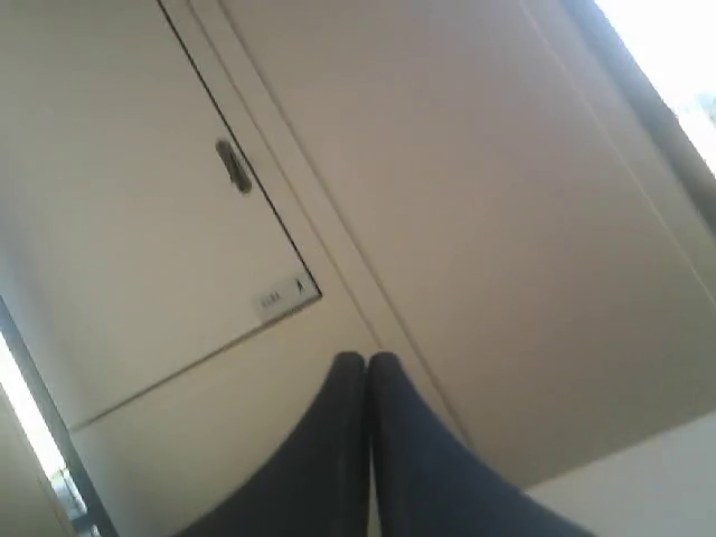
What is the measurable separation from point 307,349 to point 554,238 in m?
0.561

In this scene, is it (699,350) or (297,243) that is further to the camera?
(297,243)

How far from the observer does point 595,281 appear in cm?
103.8

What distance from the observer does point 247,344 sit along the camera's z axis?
1247 millimetres

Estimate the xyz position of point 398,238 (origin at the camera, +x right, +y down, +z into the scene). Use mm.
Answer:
(89, -9, 1160)

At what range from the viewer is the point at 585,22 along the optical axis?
3.609 ft

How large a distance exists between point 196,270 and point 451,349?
627 millimetres

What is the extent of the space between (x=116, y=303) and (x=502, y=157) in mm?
980

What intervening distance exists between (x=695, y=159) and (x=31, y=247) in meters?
1.534

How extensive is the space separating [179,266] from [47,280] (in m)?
0.384

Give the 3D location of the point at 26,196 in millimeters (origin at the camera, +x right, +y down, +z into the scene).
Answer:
(-865, -122, 1458)

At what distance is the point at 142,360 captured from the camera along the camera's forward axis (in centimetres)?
133.0

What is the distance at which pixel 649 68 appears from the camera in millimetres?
1112

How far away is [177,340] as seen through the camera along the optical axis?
130.8 cm

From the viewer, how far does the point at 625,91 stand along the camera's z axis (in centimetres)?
106.3

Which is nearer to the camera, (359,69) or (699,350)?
(699,350)

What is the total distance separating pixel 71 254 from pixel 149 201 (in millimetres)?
258

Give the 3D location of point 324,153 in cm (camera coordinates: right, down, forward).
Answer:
(-7.1, -20.0, 123.2)

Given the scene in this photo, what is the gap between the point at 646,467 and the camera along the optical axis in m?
0.650

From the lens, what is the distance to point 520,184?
3.598 ft
